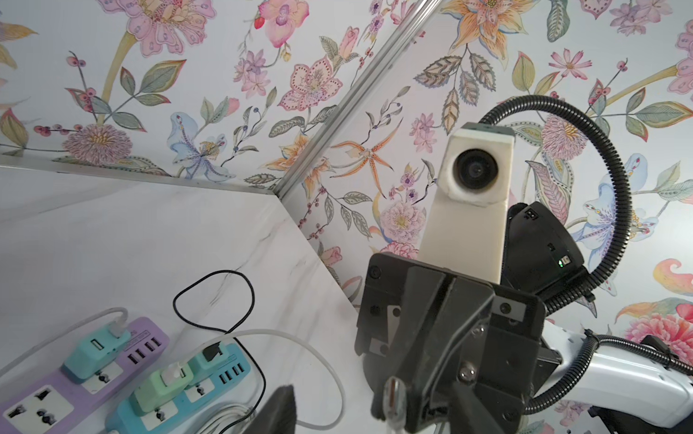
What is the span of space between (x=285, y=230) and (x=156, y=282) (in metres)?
0.375

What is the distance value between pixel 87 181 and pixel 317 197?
0.528m

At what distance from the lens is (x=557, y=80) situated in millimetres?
651

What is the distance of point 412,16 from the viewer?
79.7 centimetres

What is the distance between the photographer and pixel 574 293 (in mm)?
199

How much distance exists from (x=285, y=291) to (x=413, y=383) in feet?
1.979

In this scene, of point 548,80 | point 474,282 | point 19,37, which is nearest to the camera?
point 474,282

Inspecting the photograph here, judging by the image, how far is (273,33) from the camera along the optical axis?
0.618m

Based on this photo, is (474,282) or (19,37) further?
(19,37)

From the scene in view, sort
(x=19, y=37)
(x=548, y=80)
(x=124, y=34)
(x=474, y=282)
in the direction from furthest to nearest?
(x=548, y=80)
(x=124, y=34)
(x=19, y=37)
(x=474, y=282)

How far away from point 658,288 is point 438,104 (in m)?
0.593

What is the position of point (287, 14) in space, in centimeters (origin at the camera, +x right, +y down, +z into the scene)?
(-10.7, -35.3, 60.7)

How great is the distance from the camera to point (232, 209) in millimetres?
746

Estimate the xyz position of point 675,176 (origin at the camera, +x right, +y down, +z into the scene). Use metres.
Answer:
(0.637, -0.072, 0.546)

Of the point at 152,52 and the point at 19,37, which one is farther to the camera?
the point at 152,52

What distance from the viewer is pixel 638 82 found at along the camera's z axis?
57.9 centimetres

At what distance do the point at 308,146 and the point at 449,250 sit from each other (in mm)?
824

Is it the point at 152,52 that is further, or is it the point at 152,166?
the point at 152,166

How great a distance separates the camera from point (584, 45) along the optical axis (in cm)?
62.8

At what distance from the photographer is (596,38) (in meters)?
0.616

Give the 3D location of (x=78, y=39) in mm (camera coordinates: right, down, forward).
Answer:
(-354, -220, 458)

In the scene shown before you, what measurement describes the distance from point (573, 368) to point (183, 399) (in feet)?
1.358

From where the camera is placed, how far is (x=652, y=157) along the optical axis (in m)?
0.565
